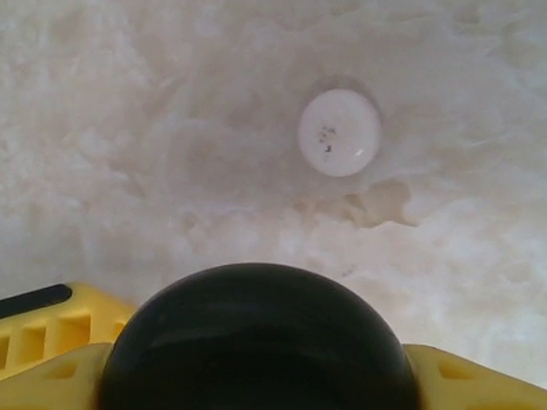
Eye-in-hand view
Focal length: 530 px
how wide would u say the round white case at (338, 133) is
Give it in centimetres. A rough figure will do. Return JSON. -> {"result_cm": 5}
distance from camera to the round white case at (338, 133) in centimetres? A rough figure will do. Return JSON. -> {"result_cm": 29}
